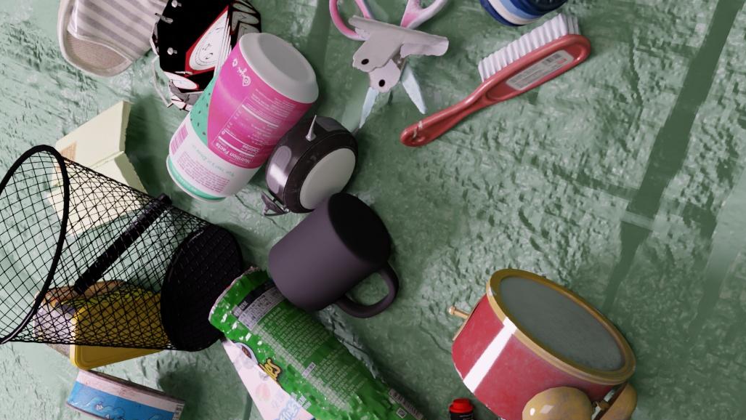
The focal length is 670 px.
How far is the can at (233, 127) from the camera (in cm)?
66.0
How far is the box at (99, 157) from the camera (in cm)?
84.1
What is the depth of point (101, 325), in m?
0.764
